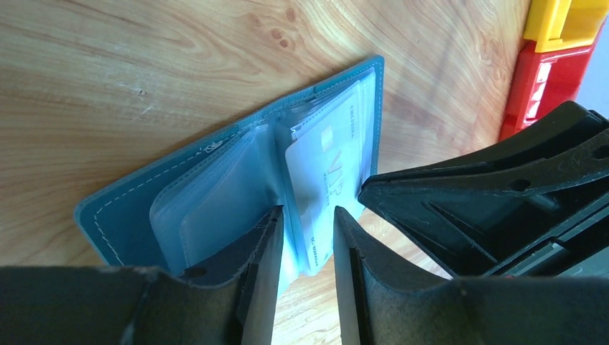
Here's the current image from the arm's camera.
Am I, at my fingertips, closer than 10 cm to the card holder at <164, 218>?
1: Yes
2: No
1
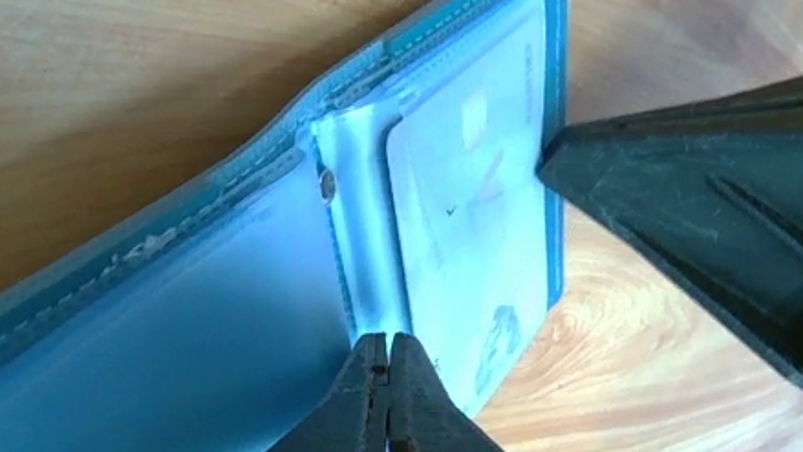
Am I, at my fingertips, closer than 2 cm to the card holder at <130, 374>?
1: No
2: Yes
1
